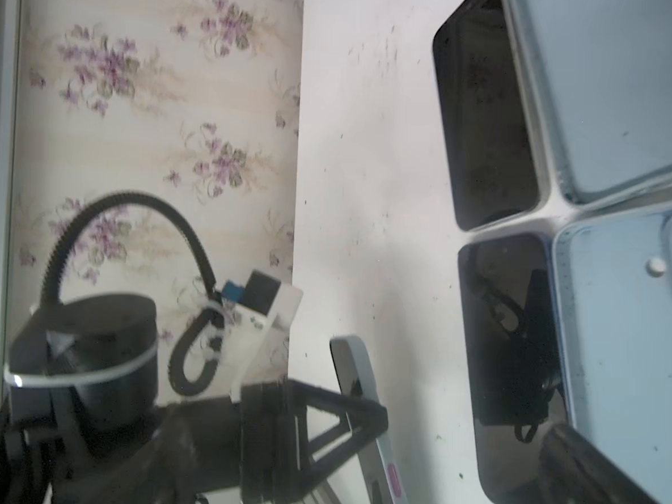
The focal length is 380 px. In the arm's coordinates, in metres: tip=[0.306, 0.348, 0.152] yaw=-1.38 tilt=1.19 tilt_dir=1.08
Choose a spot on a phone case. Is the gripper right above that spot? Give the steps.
Phone case: at (668, 371)
Spot straight below the gripper: (660, 378)
Offset right in the image: about 0.004 m
Offset up in the image: about 0.003 m
Image right, in the arm's axes = (cos(yaw), sin(yaw)) = (cos(-1.38), sin(-1.38)) = (0.190, -0.982)
Image up, in the arm's axes = (-sin(yaw), cos(yaw)) = (0.982, 0.190)
Move = offset right * image right + offset up * image up = 0.004 * (0.190, -0.982) + 0.003 * (0.982, 0.190) = (0.004, -0.003) m
Goal = tip + move = (0.306, 0.348) + (0.004, -0.003) = (0.310, 0.345) m
Distance to move = sqrt(0.004^2 + (-0.003)^2) = 0.005 m
Lined up (within 0.02 m)? 0.005 < 0.02, so yes
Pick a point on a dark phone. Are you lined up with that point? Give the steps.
Dark phone: at (490, 162)
Spot straight below the gripper: (660, 378)
Offset right in the image: about -0.079 m
Offset up in the image: about 0.109 m
Image right, in the arm's axes = (cos(yaw), sin(yaw)) = (cos(-1.38), sin(-1.38)) = (0.190, -0.982)
Image up, in the arm's axes = (-sin(yaw), cos(yaw)) = (0.982, 0.190)
Move = offset right * image right + offset up * image up = -0.079 * (0.190, -0.982) + 0.109 * (0.982, 0.190) = (0.092, 0.098) m
Goal = tip + move = (0.306, 0.348) + (0.092, 0.098) = (0.398, 0.446) m
Distance to move = sqrt(0.092^2 + 0.098^2) = 0.134 m
Lined up (within 0.02 m)? 0.134 >= 0.02, so no
